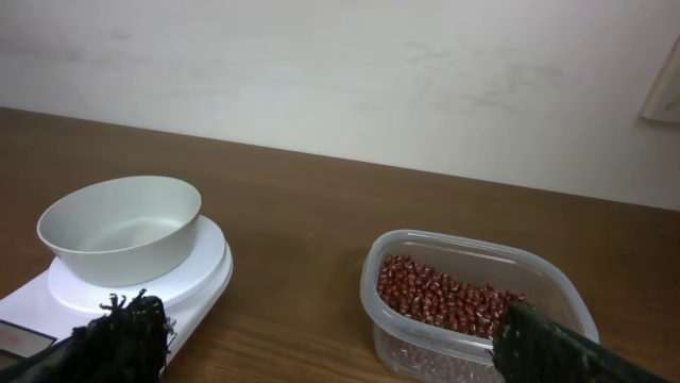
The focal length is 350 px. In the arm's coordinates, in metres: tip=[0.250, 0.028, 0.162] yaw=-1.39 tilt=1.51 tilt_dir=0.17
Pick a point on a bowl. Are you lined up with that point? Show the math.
Bowl: pixel (117, 229)
Where the gripper would land, going straight down: below the image
Offset right in the image: about -0.207 m
Offset up in the image: about 0.210 m
Image right, in the arm's axes = (cos(yaw), sin(yaw)) = (cos(-1.39), sin(-1.39)) = (0.180, -0.984)
Image up, in the arm's axes = (-sin(yaw), cos(yaw)) = (0.984, 0.180)
Move = offset right * image right + offset up * image up = -0.207 * (0.180, -0.984) + 0.210 * (0.984, 0.180) = (0.169, 0.241) m
New position = tip + move = (0.250, 0.028) + (0.169, 0.241) = (0.419, 0.269) m
Length of the move = sqrt(0.169^2 + 0.241^2) = 0.294 m
Lined up (within 0.02 m)? 0.294 >= 0.02, so no
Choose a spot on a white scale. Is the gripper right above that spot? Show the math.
White scale: pixel (53, 304)
Where the gripper would land, going straight down: below the image
Offset right in the image: about -0.219 m
Offset up in the image: about 0.132 m
Image right, in the arm's axes = (cos(yaw), sin(yaw)) = (cos(-1.39), sin(-1.39)) = (0.180, -0.984)
Image up, in the arm's axes = (-sin(yaw), cos(yaw)) = (0.984, 0.180)
Move = offset right * image right + offset up * image up = -0.219 * (0.180, -0.984) + 0.132 * (0.984, 0.180) = (0.090, 0.239) m
New position = tip + move = (0.250, 0.028) + (0.090, 0.239) = (0.340, 0.267) m
Length of the move = sqrt(0.090^2 + 0.239^2) = 0.255 m
Lined up (within 0.02 m)? 0.255 >= 0.02, so no
